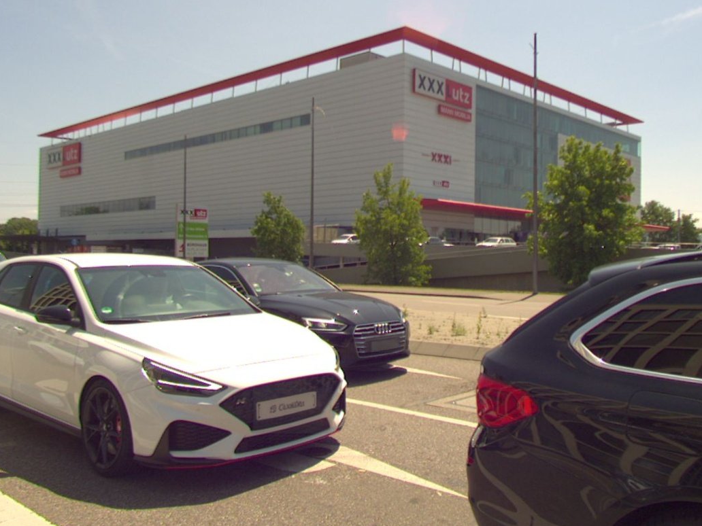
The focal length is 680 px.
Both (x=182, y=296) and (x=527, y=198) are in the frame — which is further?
(x=527, y=198)

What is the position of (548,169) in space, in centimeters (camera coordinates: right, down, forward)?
(993, -456, 3368)

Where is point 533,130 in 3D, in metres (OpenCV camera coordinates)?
(8.26, -5.82, 30.21)

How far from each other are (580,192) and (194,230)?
113 ft

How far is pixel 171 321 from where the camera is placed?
16.1ft

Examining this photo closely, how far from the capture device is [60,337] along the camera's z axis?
4.95 metres

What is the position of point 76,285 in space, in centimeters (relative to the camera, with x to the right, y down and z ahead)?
(-206, 16, 517)

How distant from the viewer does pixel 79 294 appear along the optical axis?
509cm

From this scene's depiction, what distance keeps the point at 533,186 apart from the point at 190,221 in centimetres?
3380

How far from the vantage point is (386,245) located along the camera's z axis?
41999 millimetres

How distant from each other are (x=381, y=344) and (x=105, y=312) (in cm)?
346

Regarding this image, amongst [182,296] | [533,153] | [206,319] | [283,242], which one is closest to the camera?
[206,319]

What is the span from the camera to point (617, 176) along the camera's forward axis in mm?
32825

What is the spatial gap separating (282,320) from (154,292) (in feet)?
4.61

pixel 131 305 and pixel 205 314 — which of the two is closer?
pixel 205 314

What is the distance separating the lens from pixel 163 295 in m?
6.34

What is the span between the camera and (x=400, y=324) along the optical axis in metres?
8.14

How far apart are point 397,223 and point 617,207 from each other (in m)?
13.8

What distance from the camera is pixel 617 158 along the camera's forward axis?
33.2m

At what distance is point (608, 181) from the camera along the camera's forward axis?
33.4 metres

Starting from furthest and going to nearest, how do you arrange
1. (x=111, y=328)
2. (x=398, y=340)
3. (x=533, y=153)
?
(x=533, y=153) → (x=398, y=340) → (x=111, y=328)

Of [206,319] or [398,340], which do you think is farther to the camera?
[398,340]

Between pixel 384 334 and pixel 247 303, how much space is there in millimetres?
2203
